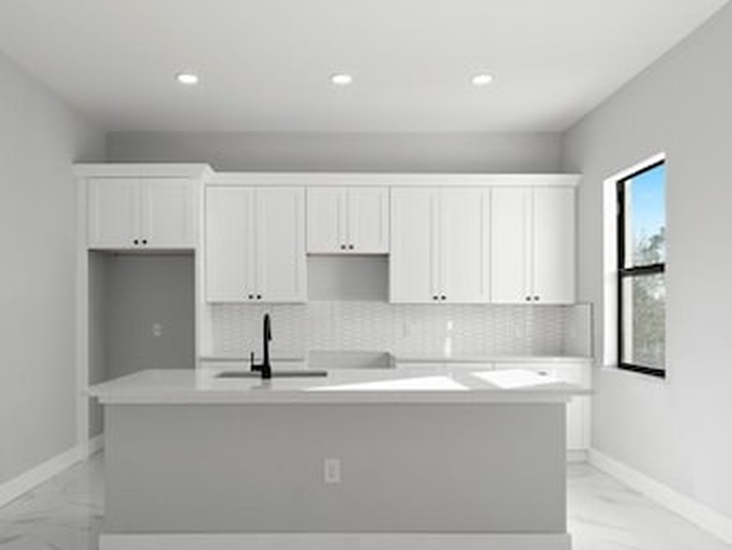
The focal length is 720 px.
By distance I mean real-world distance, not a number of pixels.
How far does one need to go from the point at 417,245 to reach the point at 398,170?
77 cm

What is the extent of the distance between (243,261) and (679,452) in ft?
11.8

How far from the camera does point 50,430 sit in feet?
16.5

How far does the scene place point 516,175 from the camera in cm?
613

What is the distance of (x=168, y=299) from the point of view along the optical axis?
6.22 metres

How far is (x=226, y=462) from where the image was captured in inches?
134

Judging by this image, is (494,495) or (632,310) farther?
(632,310)

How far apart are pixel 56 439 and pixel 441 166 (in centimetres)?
384

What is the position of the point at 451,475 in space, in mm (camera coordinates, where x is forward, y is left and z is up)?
(3406, -415, -971)

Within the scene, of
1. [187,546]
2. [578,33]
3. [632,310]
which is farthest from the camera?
[632,310]

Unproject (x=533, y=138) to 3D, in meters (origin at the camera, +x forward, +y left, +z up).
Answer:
(6.46, -1.49, 1.21)

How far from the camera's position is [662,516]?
4.11 meters

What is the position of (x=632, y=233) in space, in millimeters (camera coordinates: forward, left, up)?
(5295, -1957, 301)

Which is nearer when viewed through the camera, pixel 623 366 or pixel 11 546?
pixel 11 546

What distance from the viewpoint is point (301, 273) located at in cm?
602

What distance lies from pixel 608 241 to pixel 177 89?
3369 mm

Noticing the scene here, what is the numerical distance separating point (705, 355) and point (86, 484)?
13.0ft

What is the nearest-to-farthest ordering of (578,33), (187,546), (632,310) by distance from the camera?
(187,546) → (578,33) → (632,310)

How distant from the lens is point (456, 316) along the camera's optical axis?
6323 mm

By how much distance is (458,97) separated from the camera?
5.36m

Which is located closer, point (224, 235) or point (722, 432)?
point (722, 432)

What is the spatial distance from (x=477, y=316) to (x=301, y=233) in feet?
5.63

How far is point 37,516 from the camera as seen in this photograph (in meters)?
4.04
